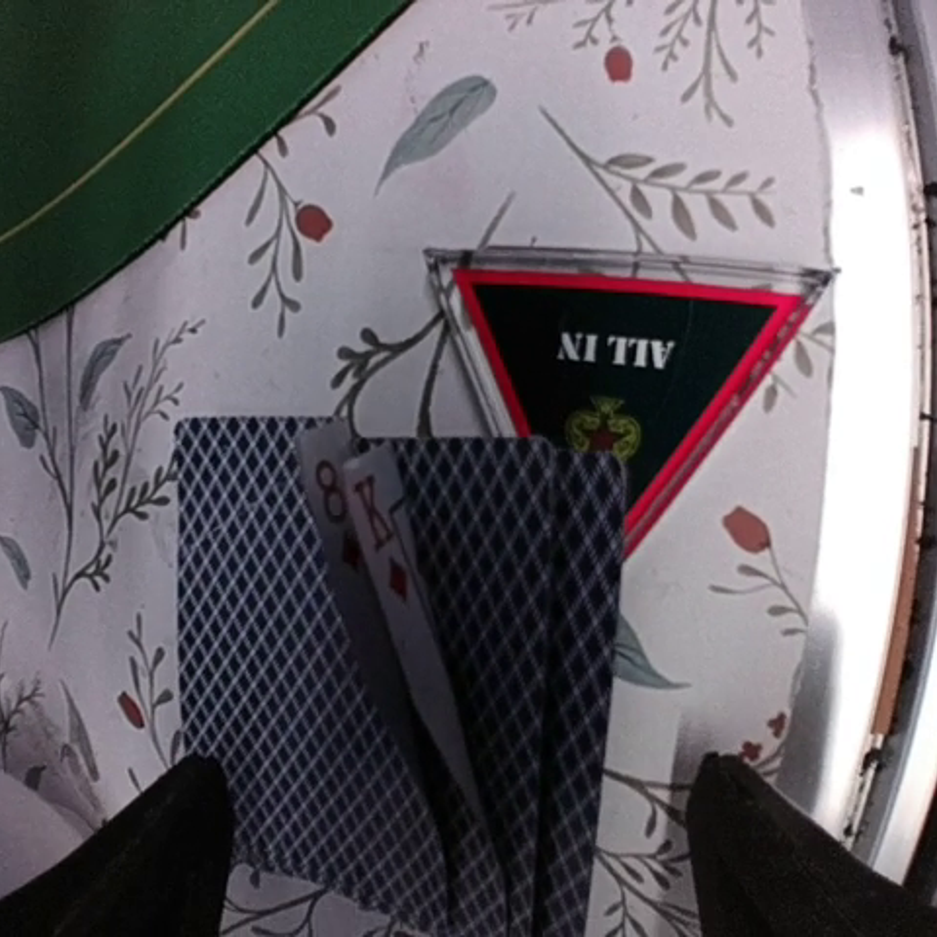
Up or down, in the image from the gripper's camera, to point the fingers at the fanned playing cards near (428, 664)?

up

